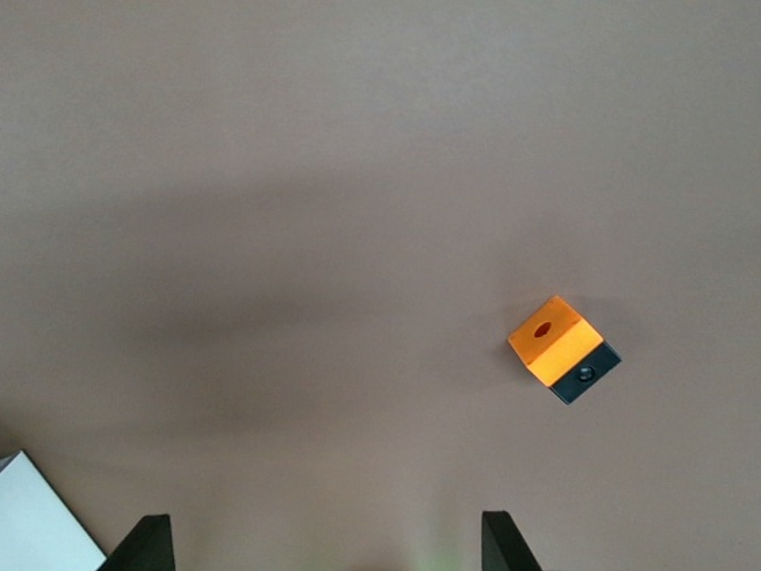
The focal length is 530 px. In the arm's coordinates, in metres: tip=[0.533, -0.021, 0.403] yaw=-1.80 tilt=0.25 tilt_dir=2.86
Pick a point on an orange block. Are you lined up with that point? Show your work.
Orange block: pixel (556, 336)
Where the gripper would land: (352, 244)
Error right in the picture ≈ 0.199 m
Error up in the picture ≈ -0.079 m
Picture right, in the arm's axes = (cos(yaw), sin(yaw)) = (cos(-1.80), sin(-1.80)) = (-0.227, -0.974)
Picture up, in the arm's axes = (-sin(yaw), cos(yaw)) = (0.974, -0.227)
Move = error right × picture right + error up × picture up = 0.199 × (-0.227, -0.974) + (-0.079) × (0.974, -0.227) = (-0.122, -0.176) m
Target = tip + move = (0.533, -0.021) + (-0.122, -0.176) = (0.411, -0.197) m
Distance to move = √((-0.122)² + (-0.176)²) = 0.214 m
Lined up (within 0.02 m)? 0.214 ≥ 0.02, so no
